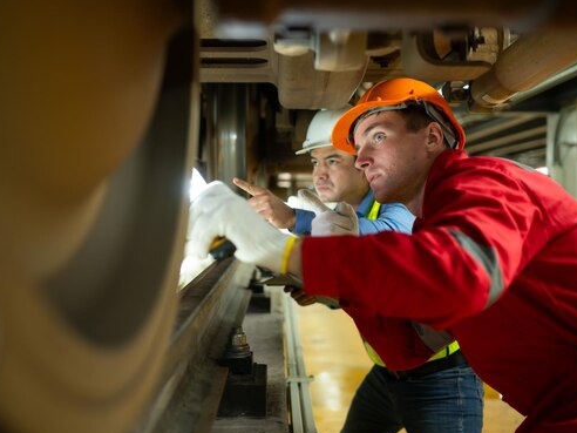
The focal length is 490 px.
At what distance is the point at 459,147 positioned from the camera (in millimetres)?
1458

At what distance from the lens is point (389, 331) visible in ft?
5.11

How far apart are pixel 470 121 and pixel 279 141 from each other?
164cm

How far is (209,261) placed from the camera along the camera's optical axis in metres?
2.13

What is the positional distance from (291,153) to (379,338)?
98.9 inches

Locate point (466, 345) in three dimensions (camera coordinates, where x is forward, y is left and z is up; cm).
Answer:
(128, -46, -33)

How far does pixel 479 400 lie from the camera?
1.79 meters

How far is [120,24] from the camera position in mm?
621

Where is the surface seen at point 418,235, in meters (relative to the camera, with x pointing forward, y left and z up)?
(0.80, -0.21, -0.03)

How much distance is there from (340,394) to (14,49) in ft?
10.2

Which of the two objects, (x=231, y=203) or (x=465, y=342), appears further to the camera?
(x=465, y=342)

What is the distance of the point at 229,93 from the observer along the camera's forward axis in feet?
8.61

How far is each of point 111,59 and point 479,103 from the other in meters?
0.95

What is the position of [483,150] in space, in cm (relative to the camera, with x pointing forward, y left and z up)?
(531, -208, 70)

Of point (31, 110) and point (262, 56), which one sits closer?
point (31, 110)

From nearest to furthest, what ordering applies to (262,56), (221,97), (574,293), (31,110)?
(31,110) < (574,293) < (262,56) < (221,97)

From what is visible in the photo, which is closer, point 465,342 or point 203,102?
point 465,342

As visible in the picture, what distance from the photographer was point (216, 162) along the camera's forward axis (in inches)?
109

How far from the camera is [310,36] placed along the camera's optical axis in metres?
0.73

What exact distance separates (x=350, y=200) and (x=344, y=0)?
1.69 m

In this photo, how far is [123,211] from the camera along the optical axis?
28.7 inches

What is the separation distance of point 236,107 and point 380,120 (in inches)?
56.1

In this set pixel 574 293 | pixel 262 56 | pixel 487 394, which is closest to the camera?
pixel 574 293
